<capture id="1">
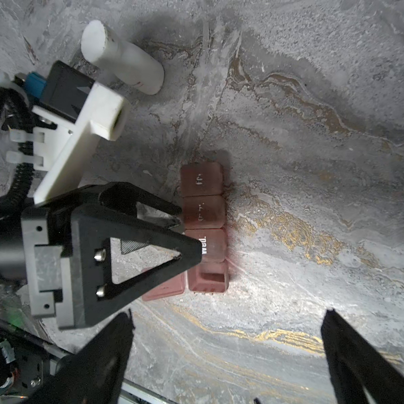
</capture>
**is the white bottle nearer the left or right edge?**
left

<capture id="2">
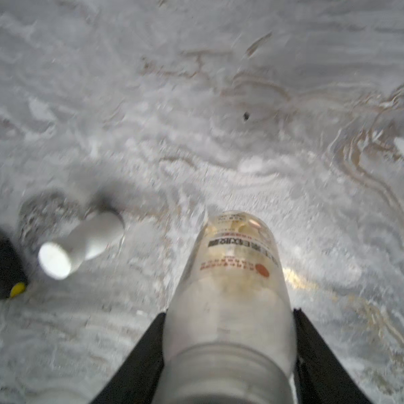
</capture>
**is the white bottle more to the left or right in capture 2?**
left

